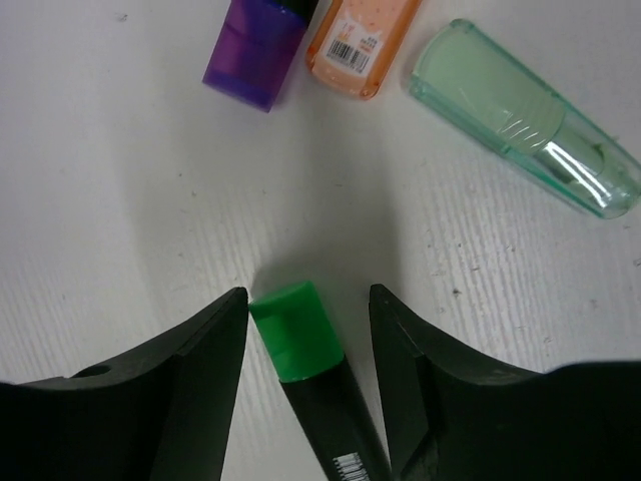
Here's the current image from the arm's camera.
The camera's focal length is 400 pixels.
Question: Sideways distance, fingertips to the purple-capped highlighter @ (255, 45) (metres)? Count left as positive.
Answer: 0.017

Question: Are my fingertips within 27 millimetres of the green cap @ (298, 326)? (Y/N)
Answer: Y

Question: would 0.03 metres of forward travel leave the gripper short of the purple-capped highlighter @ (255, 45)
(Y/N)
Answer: Y

